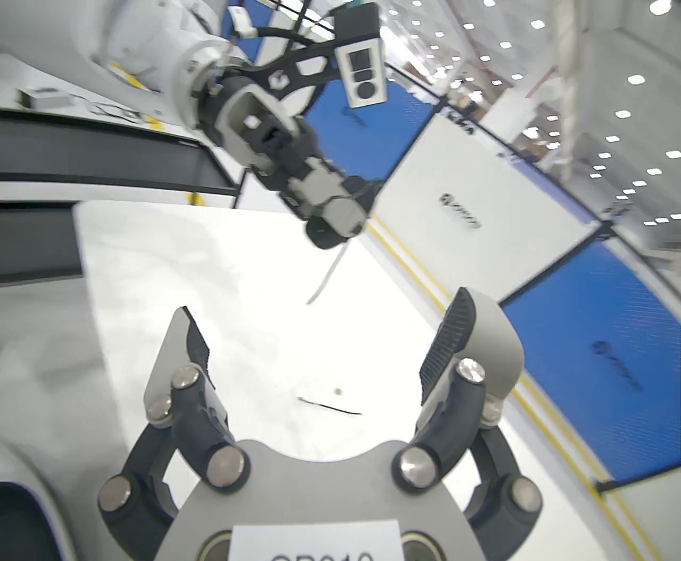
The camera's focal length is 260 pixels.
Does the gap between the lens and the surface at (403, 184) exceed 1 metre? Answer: Yep.
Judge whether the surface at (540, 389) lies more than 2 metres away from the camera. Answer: Nope.
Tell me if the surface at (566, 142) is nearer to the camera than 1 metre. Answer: Nope.
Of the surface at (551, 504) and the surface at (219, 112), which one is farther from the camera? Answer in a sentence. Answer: The surface at (551, 504) is further.
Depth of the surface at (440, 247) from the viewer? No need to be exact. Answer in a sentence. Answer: It's about 1.3 metres away.
